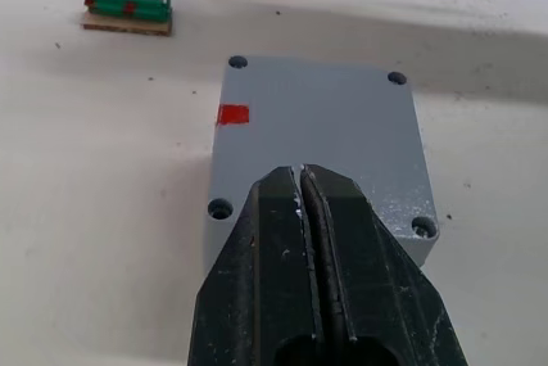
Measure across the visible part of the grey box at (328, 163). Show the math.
Physical span ≈ 7.1 cm
Edges: (211, 163), (425, 163)
Span in pixels = 425 - 211 = 214 px
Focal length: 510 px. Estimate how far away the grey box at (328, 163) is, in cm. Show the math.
Distance = focal length * physical span / span in pixels = 510 * 7.1 / 214 = 16.9 cm
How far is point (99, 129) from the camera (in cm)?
23.8
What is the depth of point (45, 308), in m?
0.18
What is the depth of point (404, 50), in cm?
30.0
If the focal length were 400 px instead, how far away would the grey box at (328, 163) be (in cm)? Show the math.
Distance = focal length * physical span / span in pixels = 400 * 7.1 / 214 = 13.3 cm
